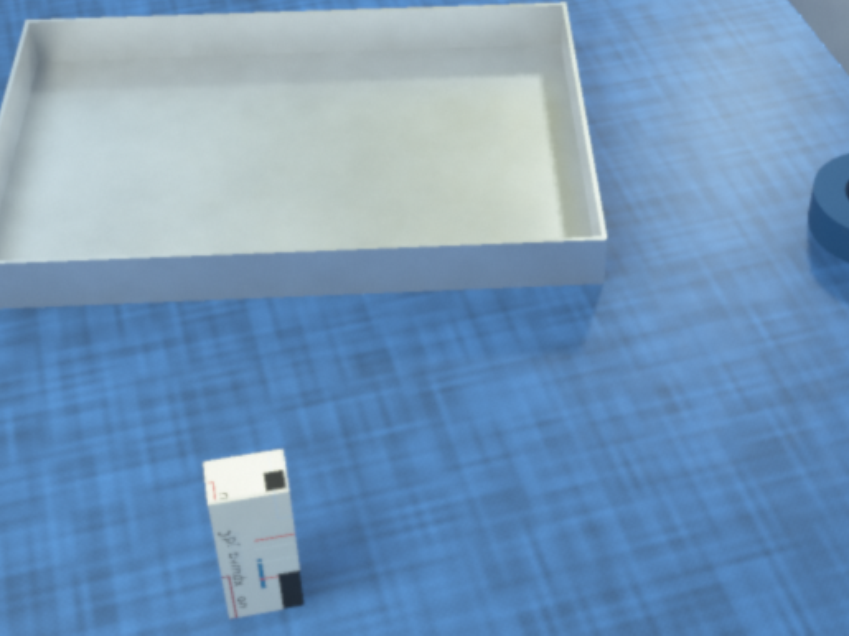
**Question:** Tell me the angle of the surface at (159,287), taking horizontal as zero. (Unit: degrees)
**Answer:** 90

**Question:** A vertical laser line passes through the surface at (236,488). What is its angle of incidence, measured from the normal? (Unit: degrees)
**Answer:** 1

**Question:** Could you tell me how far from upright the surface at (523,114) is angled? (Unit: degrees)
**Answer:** 90

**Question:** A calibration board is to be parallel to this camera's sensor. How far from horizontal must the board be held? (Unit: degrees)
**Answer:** 45

